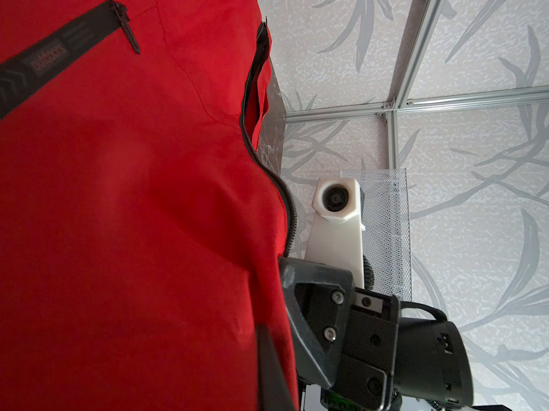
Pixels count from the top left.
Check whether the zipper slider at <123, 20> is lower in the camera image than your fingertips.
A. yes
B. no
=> B
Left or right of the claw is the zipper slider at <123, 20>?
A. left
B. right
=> A
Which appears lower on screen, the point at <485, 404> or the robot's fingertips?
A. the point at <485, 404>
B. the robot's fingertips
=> A
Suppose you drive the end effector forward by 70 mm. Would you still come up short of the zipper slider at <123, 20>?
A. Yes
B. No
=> A
